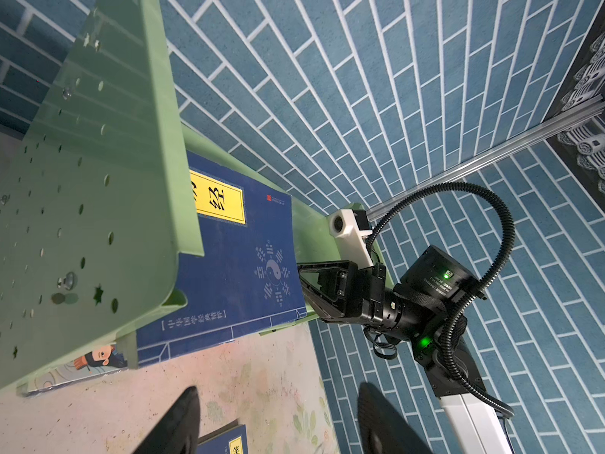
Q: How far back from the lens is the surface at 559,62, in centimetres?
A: About 59.8 centimetres.
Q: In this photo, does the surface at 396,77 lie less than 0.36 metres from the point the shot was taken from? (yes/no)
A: No.
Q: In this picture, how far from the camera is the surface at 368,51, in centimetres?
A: About 44.8 centimetres.
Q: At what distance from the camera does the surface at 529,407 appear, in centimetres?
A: About 65.6 centimetres.
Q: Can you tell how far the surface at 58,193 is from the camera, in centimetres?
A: About 15.4 centimetres.
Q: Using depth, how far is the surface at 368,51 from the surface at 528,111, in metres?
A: About 0.527 metres.
